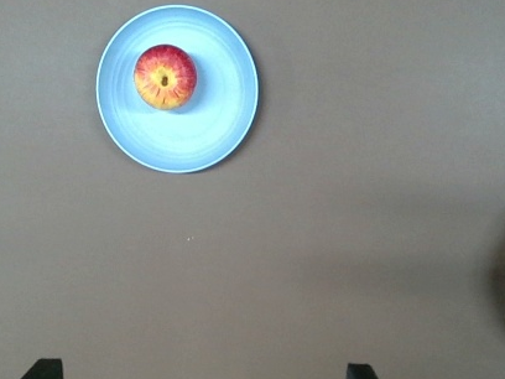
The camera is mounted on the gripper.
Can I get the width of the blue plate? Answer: ~7.8 in
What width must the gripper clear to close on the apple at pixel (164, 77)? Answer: ~2.8 in
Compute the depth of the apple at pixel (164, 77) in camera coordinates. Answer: ~21.4 in
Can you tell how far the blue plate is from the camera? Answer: ~23.9 in
